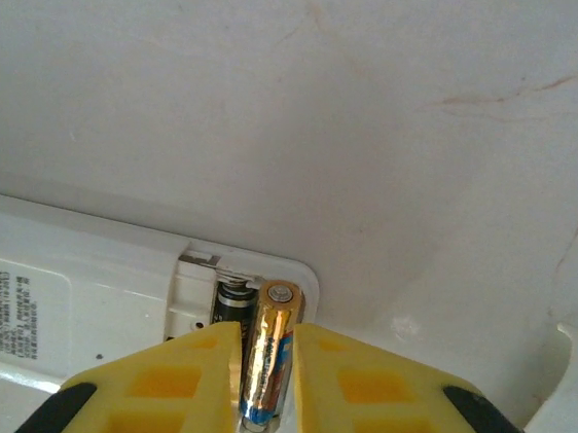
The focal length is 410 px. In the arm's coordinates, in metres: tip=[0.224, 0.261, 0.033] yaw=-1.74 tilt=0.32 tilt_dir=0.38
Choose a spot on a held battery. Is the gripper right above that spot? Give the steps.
Held battery: pixel (269, 362)
Where the gripper would land: (271, 331)
Error right in the picture ~ 0.000 m
Error up in the picture ~ -0.009 m
Picture right, in the arm's axes = (cos(yaw), sin(yaw)) = (cos(-1.74), sin(-1.74)) = (-0.168, -0.986)
Picture up, in the arm's axes = (-sin(yaw), cos(yaw)) = (0.986, -0.168)
Move = error right * picture right + error up * picture up = 0.000 * (-0.168, -0.986) + (-0.009) * (0.986, -0.168) = (-0.009, 0.002) m
Target = tip + move = (0.224, 0.261) + (-0.009, 0.002) = (0.215, 0.263) m
Distance to move = sqrt((-0.009)**2 + 0.002**2) = 0.009 m
Lined up (within 0.02 m)? 0.009 < 0.02, so yes
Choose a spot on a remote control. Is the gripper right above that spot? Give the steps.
Remote control: pixel (70, 260)
Where the gripper would land: (271, 331)
Error right in the picture ~ -0.052 m
Error up in the picture ~ 0.015 m
Picture right, in the arm's axes = (cos(yaw), sin(yaw)) = (cos(-1.74), sin(-1.74)) = (-0.168, -0.986)
Picture up, in the arm's axes = (-sin(yaw), cos(yaw)) = (0.986, -0.168)
Move = error right * picture right + error up * picture up = -0.052 * (-0.168, -0.986) + 0.015 * (0.986, -0.168) = (0.024, 0.049) m
Target = tip + move = (0.224, 0.261) + (0.024, 0.049) = (0.248, 0.310) m
Distance to move = sqrt(0.024**2 + 0.049**2) = 0.055 m
Lined up (within 0.02 m)? 0.055 >= 0.02, so no
